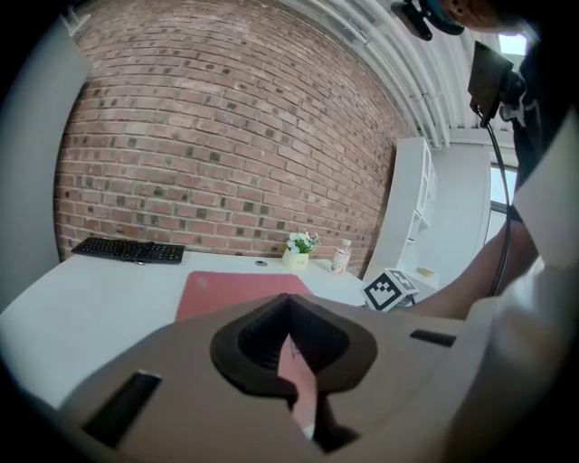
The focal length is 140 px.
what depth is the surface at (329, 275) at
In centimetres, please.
63.1 cm.
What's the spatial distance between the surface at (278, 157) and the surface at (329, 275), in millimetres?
615 mm.
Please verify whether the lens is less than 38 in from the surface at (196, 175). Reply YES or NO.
YES.
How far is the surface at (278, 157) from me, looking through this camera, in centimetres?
59.3 cm.
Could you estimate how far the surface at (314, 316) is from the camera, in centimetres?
7.4 cm.
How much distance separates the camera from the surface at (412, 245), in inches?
39.6 in.
